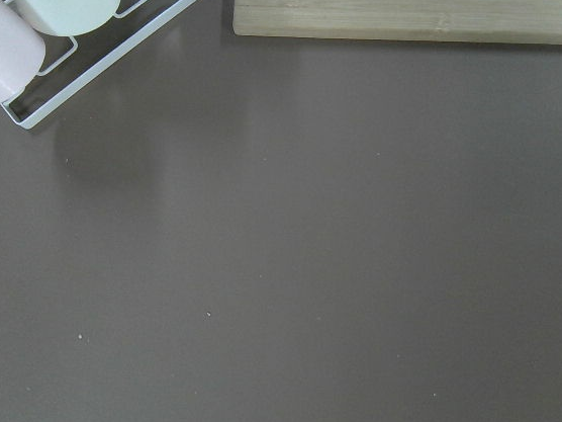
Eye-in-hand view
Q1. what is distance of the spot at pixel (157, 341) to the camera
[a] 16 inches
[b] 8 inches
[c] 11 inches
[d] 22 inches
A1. [a] 16 inches

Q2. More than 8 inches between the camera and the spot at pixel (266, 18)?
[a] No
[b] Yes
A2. [b] Yes

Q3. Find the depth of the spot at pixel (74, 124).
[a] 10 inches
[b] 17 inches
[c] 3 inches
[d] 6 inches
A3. [b] 17 inches

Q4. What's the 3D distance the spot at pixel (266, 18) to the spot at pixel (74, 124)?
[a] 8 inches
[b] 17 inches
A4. [a] 8 inches

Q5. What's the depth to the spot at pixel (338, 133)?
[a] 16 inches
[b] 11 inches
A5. [a] 16 inches

